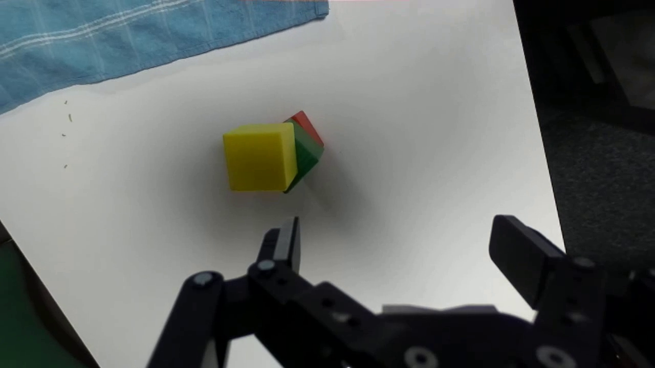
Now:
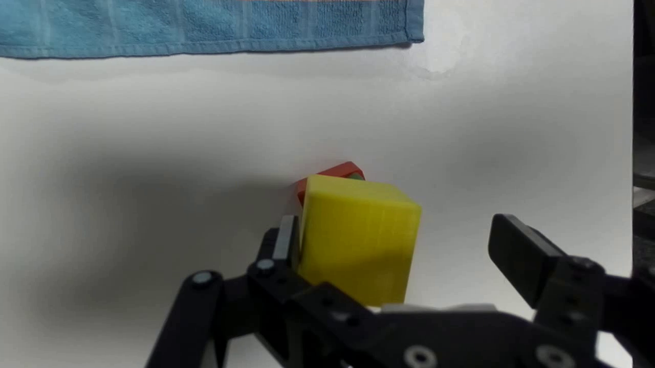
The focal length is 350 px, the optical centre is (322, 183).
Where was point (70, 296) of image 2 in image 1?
[153, 224]
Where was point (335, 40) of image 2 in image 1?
[269, 27]
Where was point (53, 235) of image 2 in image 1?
[135, 188]
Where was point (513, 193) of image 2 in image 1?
[428, 113]
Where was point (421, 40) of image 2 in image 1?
[327, 13]
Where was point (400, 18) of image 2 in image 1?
[310, 0]
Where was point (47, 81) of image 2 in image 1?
[109, 93]
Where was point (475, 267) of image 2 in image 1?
[409, 172]
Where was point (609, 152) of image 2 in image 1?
[503, 65]
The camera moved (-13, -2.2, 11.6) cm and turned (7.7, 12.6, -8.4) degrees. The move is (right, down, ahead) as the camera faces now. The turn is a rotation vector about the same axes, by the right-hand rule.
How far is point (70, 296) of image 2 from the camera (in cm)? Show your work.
Same point in image 1: (153, 224)
Lens distortion: small
Corrected for the turn = (153, 224) rotated by (-7.7, -12.6, 8.4) degrees = (30, 247)
Parallax in y = 247 − 296 = -49 px
Pixels from centre = 247 − 183 = 64 px
Depth = (focal length × move down − pixels from centre × move ahead) ÷ parallax = (350 × (-2.2) − 64 × 11.6) ÷ (-49) = (-770 − 742.4) ÷ (-49) = -1512.4 ÷ (-49) = 30.9 cm
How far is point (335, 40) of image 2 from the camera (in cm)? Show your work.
Same point in image 1: (269, 27)
Lens distortion: small
Corrected for the turn = (269, 27) rotated by (-7.7, -12.6, 8.4) degrees = (212, 63)
Parallax in x = 212 − 335 = -123 px
Pixels from centre = 212 − 322 = -110 px
Depth = (focal length × move right − pixels from centre × move ahead) ÷ parallax = (350 × (-13) − (-110) × 11.6) ÷ (-123) = (-4550 − (-1276)) ÷ (-123) = -3274 ÷ (-123) = 26.6 cm
